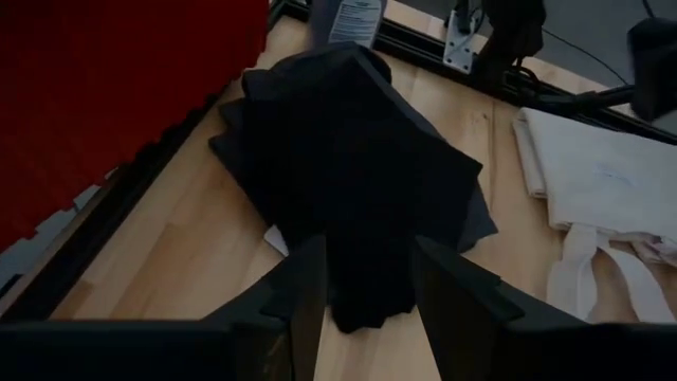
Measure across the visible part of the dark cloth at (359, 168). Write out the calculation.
Physical size ~ 20.3 cm
Edges: (278, 226), (419, 127)
Apparent size = sqrt((419 - 278)**2 + (226 - 127)**2) = 172 px
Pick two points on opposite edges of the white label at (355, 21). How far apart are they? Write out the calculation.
Physical size ~ 6.1 cm
Edges: (335, 19), (378, 24)
Apparent size = sqrt((378 - 335)**2 + (24 - 19)**2) = 43 px
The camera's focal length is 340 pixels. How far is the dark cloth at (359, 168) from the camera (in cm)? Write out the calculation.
Depth = focal length * physical size / apparent size = 340 * 20.3 / 172 = 40.1 cm
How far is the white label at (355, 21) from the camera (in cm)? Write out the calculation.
Depth = focal length * physical size / apparent size = 340 * 6.1 / 43 = 48.2 cm
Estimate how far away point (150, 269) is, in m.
0.317
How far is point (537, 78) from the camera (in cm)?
60.3
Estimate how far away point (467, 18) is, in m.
0.647
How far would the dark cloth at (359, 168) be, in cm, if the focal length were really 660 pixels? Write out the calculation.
Depth = focal length * physical size / apparent size = 660 * 20.3 / 172 = 77.9 cm
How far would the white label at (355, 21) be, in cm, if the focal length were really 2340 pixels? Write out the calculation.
Depth = focal length * physical size / apparent size = 2340 * 6.1 / 43 = 332.0 cm
